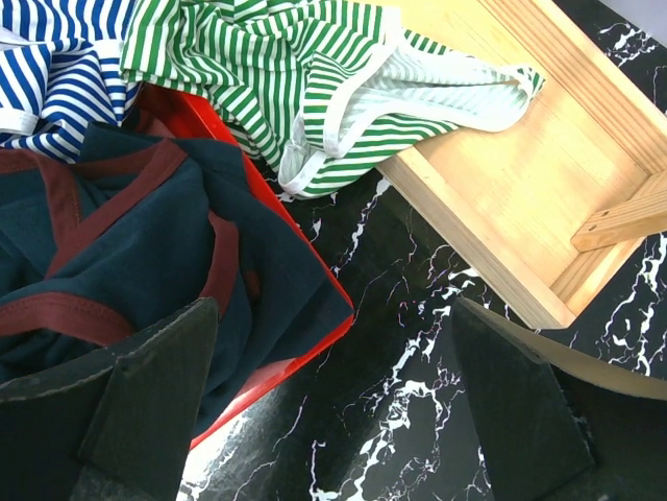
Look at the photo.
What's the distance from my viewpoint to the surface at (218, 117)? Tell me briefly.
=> I'd say 0.313 metres.
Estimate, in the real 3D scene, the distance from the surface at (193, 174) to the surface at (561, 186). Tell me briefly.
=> approx 0.367 metres
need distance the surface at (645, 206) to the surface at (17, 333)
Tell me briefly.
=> I get 0.457 metres.
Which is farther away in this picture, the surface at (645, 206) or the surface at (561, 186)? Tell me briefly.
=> It would be the surface at (561, 186).
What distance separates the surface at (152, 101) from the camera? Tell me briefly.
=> Estimated at 0.335 metres.
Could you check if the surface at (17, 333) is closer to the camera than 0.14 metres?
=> No.
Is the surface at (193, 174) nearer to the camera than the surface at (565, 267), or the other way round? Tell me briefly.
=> That would be the surface at (193, 174).
